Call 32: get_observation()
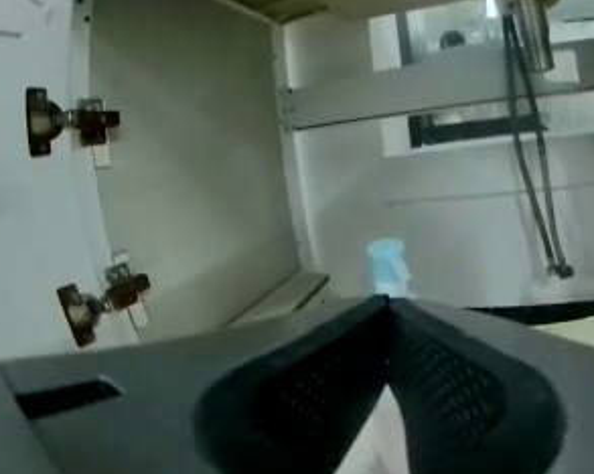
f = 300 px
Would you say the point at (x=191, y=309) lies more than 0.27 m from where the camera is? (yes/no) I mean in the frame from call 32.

yes

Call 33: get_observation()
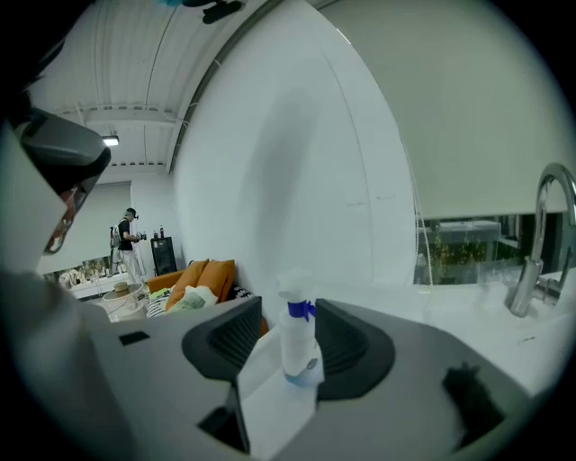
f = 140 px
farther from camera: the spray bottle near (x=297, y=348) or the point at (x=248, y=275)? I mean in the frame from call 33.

point at (x=248, y=275)

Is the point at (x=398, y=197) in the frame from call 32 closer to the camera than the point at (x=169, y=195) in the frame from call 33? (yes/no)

yes

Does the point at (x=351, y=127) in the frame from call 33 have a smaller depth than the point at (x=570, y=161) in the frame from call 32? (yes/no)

yes

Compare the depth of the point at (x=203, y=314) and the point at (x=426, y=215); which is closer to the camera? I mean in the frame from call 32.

point at (x=203, y=314)

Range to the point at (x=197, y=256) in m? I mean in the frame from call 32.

0.455

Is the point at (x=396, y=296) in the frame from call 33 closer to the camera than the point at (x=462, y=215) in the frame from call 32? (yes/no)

yes

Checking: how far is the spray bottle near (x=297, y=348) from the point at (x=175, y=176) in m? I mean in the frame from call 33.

3.217

